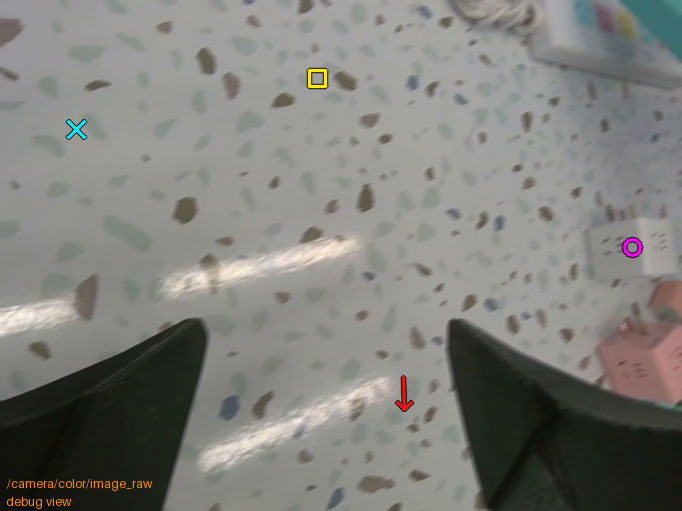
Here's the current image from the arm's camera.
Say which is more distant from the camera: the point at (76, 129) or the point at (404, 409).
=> the point at (404, 409)
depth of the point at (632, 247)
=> 41.6 cm
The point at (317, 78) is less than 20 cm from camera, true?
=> no
